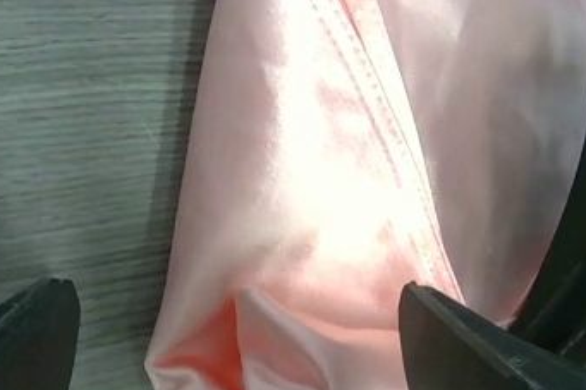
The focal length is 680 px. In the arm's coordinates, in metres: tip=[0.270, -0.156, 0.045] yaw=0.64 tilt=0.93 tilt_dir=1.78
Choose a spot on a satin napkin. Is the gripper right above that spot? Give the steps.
Satin napkin: pixel (425, 9)
Spot straight below the gripper: (187, 285)
Error right in the picture ≈ 0.084 m
Error up in the picture ≈ 0.081 m
Picture right, in the arm's axes = (cos(yaw), sin(yaw)) = (cos(0.64), sin(0.64)) = (0.802, 0.597)
Picture up, in the arm's axes = (-sin(yaw), cos(yaw)) = (-0.597, 0.802)
Move = error right × picture right + error up × picture up = 0.084 × (0.802, 0.597) + 0.081 × (-0.597, 0.802) = (0.019, 0.115) m
New position = tip + move = (0.270, -0.156) + (0.019, 0.115) = (0.289, -0.041) m
Distance to move = √(0.019² + 0.115²) = 0.117 m
Lined up (within 0.02 m)? 0.117 ≥ 0.02, so no
